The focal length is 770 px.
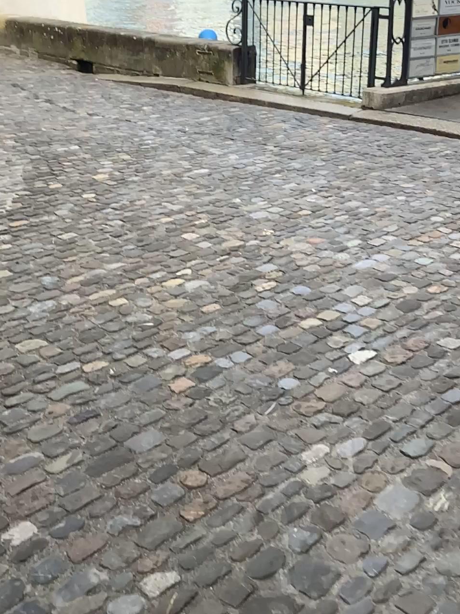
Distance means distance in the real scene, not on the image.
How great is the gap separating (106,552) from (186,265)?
1.99 metres

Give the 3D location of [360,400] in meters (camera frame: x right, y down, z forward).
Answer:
(0.46, 0.33, 2.73)

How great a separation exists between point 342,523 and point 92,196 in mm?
3261

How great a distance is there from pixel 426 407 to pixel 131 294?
1.48 meters

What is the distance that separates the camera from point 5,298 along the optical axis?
11.6ft

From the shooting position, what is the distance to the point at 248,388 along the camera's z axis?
2.80m

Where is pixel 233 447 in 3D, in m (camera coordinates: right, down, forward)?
(0.01, 0.44, 2.49)

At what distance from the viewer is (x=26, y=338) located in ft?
10.4

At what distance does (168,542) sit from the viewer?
2.11m

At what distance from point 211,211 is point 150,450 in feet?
7.94

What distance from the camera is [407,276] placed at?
376 centimetres

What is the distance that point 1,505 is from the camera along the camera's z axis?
225 centimetres

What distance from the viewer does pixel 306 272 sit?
379cm

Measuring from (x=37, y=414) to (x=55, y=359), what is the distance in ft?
1.24

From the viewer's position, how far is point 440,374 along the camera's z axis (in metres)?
2.90

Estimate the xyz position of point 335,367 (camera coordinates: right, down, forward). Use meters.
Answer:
(0.40, 0.23, 2.94)

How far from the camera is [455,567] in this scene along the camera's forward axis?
2.01m
